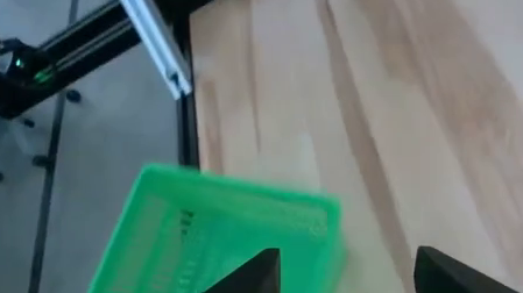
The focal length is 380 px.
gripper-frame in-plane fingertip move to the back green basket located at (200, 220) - left: 10.0 cm; down: 6.5 cm
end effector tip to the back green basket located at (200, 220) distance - 21.5 cm
